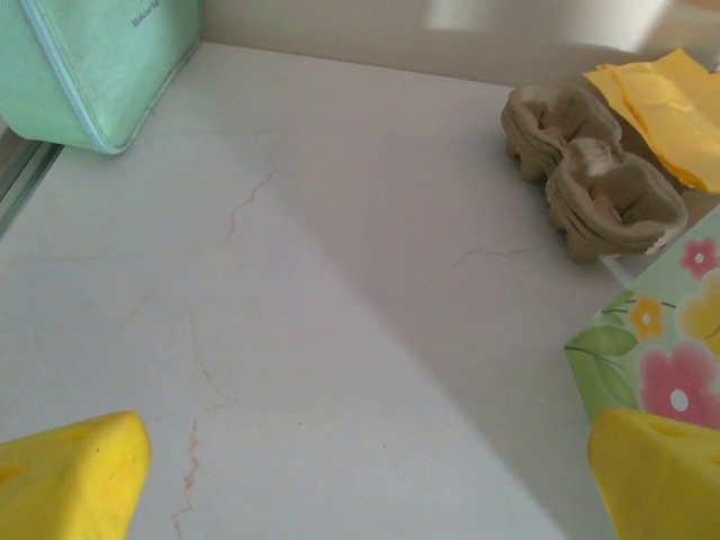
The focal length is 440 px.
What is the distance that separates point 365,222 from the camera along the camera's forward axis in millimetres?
424

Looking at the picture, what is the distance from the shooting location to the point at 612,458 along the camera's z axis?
8.6 cm

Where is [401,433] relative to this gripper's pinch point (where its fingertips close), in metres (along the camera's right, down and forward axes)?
(0.027, 0.083, 0.222)

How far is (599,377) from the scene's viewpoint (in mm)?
331

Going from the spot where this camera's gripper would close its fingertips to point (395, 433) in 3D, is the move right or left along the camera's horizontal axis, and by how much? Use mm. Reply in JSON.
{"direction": "right", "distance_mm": 23}

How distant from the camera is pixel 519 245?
43.1 centimetres

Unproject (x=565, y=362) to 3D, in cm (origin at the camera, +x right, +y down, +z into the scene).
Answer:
(16.9, 7.7, 36.4)

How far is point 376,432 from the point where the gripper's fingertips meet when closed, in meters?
0.235

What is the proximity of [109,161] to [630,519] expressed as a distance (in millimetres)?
479

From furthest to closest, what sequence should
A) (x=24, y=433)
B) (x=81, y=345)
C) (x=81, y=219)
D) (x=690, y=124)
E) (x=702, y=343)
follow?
(x=690, y=124) → (x=81, y=219) → (x=81, y=345) → (x=24, y=433) → (x=702, y=343)

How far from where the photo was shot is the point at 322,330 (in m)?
0.354

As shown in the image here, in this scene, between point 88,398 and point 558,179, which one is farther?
point 558,179

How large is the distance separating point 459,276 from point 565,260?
0.113 metres

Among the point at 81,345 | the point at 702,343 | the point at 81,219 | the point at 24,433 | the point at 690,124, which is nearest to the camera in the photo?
the point at 702,343

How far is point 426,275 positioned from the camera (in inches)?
15.64

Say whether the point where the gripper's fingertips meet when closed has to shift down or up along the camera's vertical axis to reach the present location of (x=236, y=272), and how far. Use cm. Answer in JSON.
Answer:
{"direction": "up", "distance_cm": 3.2}

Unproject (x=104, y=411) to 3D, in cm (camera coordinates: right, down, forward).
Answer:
(-17.5, 9.7, 30.0)

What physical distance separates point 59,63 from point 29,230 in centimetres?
14.0

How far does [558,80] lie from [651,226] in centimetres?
33.5

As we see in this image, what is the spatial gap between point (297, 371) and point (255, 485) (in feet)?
0.267

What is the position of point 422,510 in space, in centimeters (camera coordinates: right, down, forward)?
(4.1, 15.9, 28.9)

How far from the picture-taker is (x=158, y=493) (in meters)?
0.276

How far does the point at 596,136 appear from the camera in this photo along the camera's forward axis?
0.454 meters

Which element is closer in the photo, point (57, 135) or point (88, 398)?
point (88, 398)

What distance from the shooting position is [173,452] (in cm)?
29.0

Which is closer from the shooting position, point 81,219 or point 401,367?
point 401,367

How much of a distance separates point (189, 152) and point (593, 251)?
399 mm
